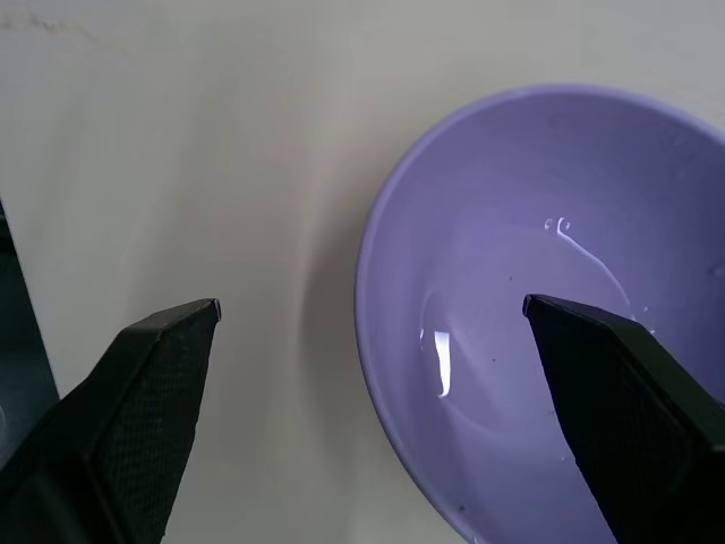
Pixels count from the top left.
### Determine whether the surface at 648,137 or the surface at 571,306 is closer to the camera. Format: JSON
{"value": "surface at 571,306"}

### Next, the distance between the surface at 167,243 and the surface at 261,232. Answer in inches. Format: JSON
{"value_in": 1.3}

### Of the two, the surface at 688,170 and the surface at 261,232, which is closest to the camera? Format: JSON
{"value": "surface at 688,170"}

### How far into the scene is the surface at 167,243, counting from the camera (inches)? Format: JSON
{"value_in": 6.4}

### What's the depth of the surface at 579,383 in this frame (inches)? Format: JSON
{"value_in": 3.1}

### distance from camera to the surface at 39,203 (inches)? Format: JSON
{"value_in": 6.4}

